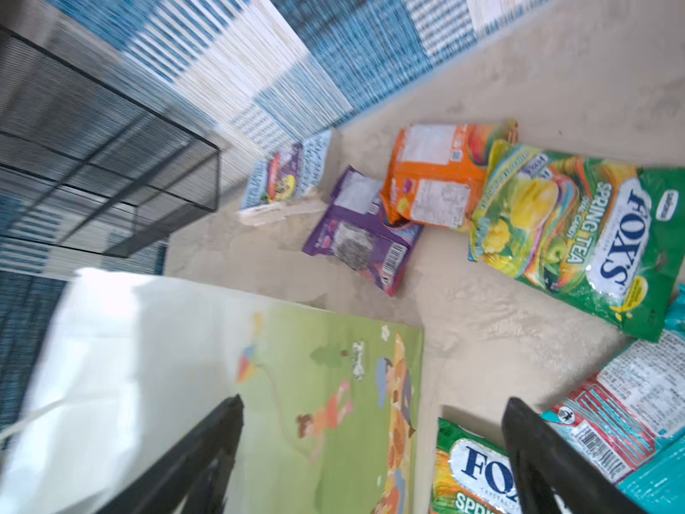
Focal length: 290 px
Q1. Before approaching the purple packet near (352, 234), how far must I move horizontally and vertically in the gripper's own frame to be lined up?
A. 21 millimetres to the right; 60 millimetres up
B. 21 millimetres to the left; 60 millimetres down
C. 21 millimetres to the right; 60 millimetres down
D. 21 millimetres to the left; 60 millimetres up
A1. B.

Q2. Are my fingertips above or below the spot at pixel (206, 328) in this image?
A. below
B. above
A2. A.

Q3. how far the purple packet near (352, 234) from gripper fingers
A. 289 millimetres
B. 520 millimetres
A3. A.

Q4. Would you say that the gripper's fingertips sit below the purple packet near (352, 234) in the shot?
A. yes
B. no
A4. A.

